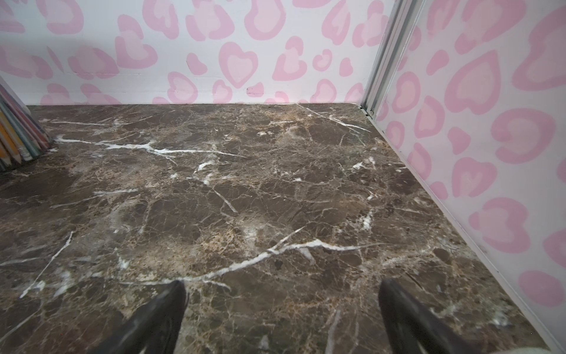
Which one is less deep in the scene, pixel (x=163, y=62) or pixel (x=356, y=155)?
Closer: pixel (x=356, y=155)
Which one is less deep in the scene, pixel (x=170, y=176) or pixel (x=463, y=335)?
Closer: pixel (x=463, y=335)
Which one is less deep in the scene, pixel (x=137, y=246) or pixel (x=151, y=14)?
Closer: pixel (x=137, y=246)
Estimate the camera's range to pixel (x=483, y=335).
0.161 meters from the camera.
